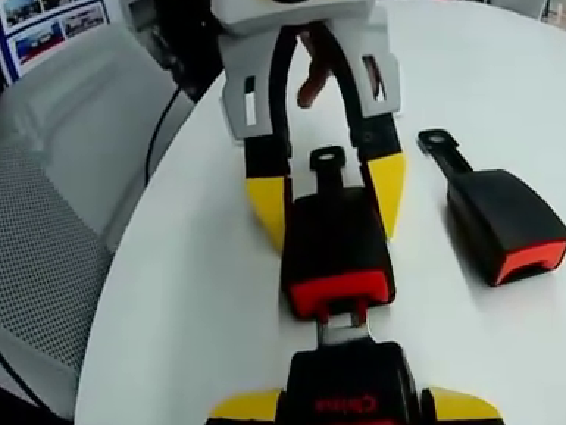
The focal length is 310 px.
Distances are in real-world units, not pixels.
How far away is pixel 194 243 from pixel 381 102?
15.7 centimetres

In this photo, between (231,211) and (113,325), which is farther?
(231,211)

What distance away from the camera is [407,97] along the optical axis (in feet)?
1.069

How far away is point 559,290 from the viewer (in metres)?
0.119

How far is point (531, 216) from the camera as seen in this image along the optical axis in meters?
0.125

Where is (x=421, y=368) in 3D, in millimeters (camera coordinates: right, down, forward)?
(61, 70, 118)

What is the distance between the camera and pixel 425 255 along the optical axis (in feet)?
0.538

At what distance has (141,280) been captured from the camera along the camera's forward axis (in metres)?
0.210

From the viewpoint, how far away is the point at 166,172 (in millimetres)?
322

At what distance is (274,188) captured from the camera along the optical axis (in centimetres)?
16.8

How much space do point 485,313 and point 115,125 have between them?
0.420 metres

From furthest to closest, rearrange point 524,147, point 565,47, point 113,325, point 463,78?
point 565,47 > point 463,78 > point 524,147 > point 113,325

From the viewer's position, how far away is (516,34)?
1.659 feet

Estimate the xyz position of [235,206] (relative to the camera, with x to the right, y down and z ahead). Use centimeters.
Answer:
(-3.7, -0.5, 24.1)

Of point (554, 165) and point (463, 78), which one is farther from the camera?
point (463, 78)

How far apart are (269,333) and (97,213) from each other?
0.267m

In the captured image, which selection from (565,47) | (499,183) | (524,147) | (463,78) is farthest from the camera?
(565,47)

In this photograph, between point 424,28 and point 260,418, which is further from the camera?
point 424,28

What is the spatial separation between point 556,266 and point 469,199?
0.067 meters

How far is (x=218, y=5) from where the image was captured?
11.4 centimetres

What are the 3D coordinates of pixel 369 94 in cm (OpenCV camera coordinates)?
(4.2, -6.3, 15.0)

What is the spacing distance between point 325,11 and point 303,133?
18.3 cm

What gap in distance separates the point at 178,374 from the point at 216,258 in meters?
0.081
